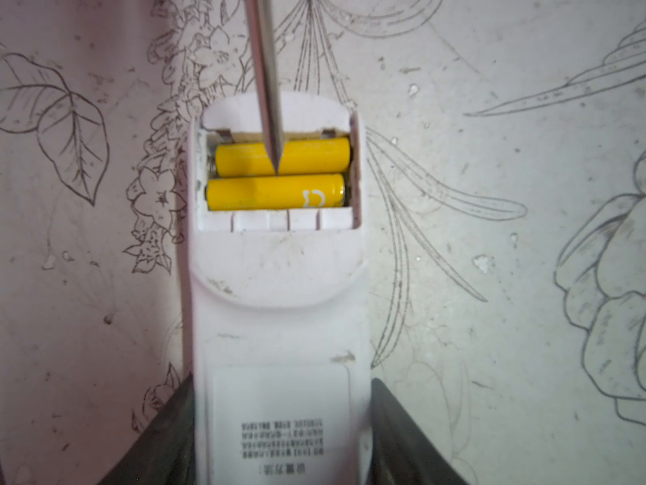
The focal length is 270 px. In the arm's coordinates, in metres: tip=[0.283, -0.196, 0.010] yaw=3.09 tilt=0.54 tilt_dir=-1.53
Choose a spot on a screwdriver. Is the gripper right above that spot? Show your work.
Screwdriver: at (266, 84)
Where the gripper would land: (280, 396)
Offset right in the picture ≈ 0.000 m
Offset up in the picture ≈ 0.079 m
Picture right, in the arm's axes = (cos(yaw), sin(yaw)) = (cos(3.09), sin(3.09)) = (-0.999, 0.052)
Picture up, in the arm's axes = (-sin(yaw), cos(yaw)) = (-0.052, -0.999)
Move = offset right × picture right + offset up × picture up = 0.000 × (-0.999, 0.052) + 0.079 × (-0.052, -0.999) = (-0.004, -0.079) m
Goal = tip + move = (0.283, -0.196) + (-0.004, -0.079) = (0.279, -0.275) m
Length of the move = √((-0.004)² + (-0.079)²) = 0.079 m
Lined up (within 0.02 m)? 0.079 ≥ 0.02, so no
